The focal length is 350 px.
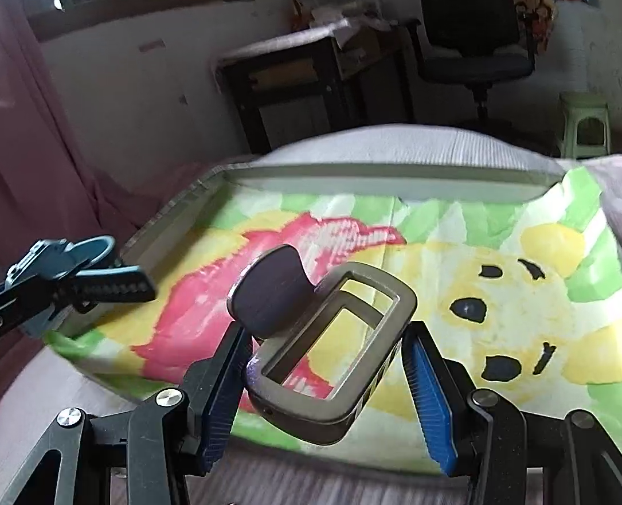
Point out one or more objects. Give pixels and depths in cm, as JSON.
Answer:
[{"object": "grey clip", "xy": [331, 357], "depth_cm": 18.7}]

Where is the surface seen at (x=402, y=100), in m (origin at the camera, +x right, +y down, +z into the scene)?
(0.523, -0.874, 1.841)

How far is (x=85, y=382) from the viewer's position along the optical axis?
197 mm

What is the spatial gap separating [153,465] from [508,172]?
31.5cm

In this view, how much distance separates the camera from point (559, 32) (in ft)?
4.084

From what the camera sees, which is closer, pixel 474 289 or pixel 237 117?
pixel 474 289

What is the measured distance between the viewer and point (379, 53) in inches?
49.42

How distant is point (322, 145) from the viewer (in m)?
0.480

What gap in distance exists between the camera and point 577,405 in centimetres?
12.5

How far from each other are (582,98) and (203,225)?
174.7cm

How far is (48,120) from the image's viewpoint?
0.462 metres

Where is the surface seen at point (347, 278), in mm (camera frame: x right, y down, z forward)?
(13, 9, 122)

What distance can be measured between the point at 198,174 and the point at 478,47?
4.695 ft

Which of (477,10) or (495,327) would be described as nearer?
(495,327)

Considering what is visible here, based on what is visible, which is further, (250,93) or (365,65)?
(365,65)

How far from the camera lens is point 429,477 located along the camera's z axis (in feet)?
0.404

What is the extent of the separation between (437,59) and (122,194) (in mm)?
1374

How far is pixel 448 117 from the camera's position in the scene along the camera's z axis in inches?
72.09
